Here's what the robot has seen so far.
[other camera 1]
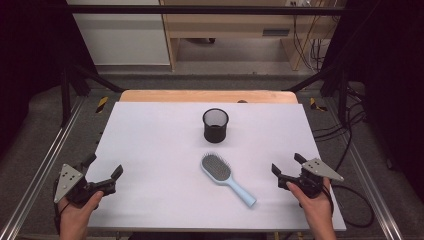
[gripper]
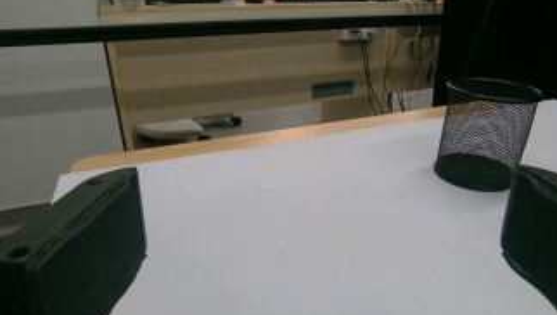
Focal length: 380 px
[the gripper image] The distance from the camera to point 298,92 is 1.66 metres.
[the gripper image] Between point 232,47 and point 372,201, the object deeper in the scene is point 232,47.
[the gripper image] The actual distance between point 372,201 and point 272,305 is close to 0.16 metres.
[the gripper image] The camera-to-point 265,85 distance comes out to 1.59 metres.
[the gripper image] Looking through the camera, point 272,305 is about 0.25 metres away.
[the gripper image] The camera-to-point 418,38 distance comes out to 1.75 metres.
